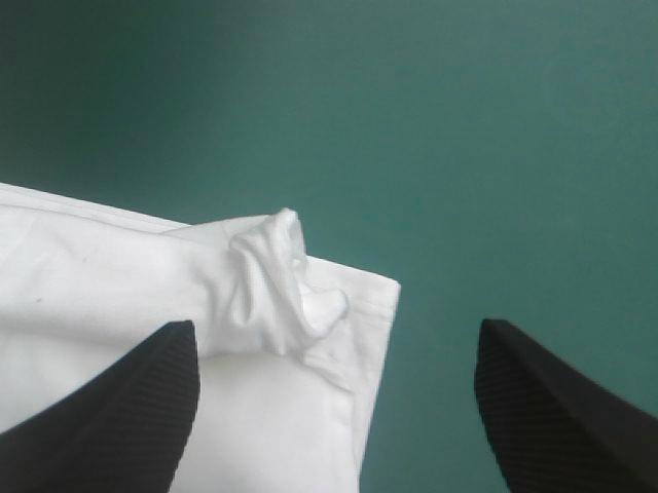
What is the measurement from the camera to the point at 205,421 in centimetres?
24.3

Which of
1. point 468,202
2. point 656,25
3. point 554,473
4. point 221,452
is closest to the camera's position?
point 554,473

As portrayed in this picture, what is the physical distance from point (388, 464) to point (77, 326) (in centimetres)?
16.5

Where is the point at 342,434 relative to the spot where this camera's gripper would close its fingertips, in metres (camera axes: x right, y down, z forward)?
(0.006, 0.071, 0.125)

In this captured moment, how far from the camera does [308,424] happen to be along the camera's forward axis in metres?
0.25

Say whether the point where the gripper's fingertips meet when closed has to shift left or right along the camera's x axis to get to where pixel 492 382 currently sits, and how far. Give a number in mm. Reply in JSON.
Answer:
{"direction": "right", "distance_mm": 34}

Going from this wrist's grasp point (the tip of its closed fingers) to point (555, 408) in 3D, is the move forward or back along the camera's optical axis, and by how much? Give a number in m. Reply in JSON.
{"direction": "back", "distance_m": 0.038}

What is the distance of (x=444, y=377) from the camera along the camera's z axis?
10.68 inches

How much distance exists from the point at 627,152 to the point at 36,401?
371 millimetres

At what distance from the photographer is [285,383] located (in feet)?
0.84

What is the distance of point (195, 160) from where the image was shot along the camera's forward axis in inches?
11.10

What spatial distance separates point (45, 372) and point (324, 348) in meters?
0.13

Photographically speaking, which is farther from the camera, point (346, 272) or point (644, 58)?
point (644, 58)

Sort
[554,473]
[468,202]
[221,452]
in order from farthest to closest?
[468,202]
[221,452]
[554,473]

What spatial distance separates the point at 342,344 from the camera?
26.3cm

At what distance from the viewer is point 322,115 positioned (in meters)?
0.31

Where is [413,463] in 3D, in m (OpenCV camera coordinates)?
(0.043, 0.120, 0.255)

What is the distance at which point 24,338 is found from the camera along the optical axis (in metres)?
0.24

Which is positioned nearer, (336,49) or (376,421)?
(376,421)

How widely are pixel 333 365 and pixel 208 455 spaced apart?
0.07 meters

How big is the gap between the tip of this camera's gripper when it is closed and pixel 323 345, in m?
0.14

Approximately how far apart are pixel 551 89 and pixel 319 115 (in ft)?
0.53

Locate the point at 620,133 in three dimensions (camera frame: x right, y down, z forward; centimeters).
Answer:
(19.6, -6.0, 34.4)

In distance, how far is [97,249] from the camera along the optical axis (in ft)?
0.84

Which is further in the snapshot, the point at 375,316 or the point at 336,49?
the point at 336,49

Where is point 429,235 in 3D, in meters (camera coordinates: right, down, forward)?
(0.059, 0.008, 0.295)

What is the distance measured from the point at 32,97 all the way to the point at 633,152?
369 mm
